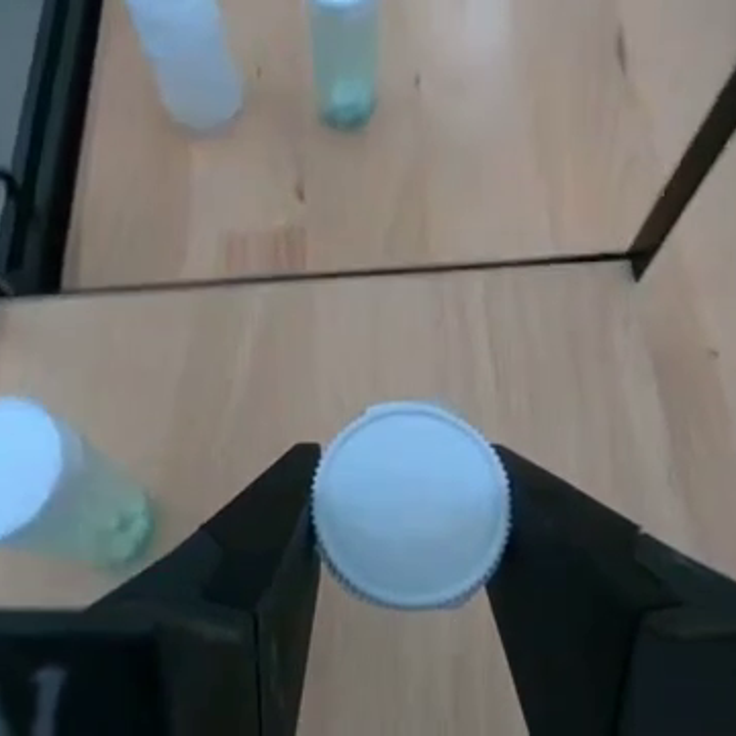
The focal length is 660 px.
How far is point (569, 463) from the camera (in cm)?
17.5
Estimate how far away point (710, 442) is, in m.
0.220
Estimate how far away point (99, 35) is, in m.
0.314
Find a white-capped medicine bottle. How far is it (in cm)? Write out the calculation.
Location: (411, 508)
Edges: (410, 401), (410, 608)
Apparent size = 608 − 401 = 207 px
True size ≈ 2.7 cm
Distance = focal length × true size / apparent size = 660 × 2.7 / 207 = 8.6 cm
